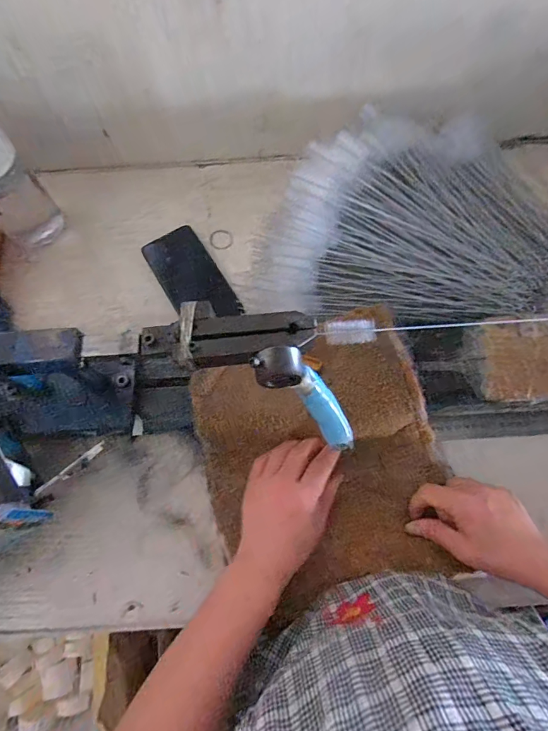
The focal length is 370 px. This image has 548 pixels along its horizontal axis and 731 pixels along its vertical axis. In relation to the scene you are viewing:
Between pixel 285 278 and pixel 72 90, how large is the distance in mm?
375

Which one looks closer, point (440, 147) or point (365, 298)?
point (365, 298)

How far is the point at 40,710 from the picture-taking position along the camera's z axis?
1.904 feet

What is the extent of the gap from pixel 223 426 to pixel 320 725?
24.3cm

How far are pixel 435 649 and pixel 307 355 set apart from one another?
26.1 cm

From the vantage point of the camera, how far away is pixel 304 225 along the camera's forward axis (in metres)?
0.424

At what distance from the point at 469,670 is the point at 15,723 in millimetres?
712

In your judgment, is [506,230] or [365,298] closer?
[365,298]

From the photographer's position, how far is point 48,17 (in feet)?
1.379

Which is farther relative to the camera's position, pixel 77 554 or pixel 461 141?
pixel 461 141

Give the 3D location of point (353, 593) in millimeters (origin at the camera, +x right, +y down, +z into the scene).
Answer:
(72, 208, 342)

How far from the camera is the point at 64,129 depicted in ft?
1.693

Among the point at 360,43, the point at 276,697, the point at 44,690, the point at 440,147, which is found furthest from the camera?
the point at 44,690

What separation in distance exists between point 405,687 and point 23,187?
62.1 centimetres

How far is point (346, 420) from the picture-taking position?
356 mm

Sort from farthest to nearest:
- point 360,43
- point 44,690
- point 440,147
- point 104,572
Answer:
point 44,690
point 440,147
point 360,43
point 104,572

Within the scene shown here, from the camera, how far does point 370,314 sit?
42.0 cm

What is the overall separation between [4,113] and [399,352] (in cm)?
58.1

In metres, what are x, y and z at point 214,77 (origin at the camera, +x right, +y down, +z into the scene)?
(-0.074, -0.358, 0.465)

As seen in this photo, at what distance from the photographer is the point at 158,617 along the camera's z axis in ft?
1.260

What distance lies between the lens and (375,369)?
1.301 ft

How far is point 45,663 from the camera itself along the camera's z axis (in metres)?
0.594

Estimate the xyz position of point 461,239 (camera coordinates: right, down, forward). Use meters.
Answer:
(0.234, -0.158, 0.468)
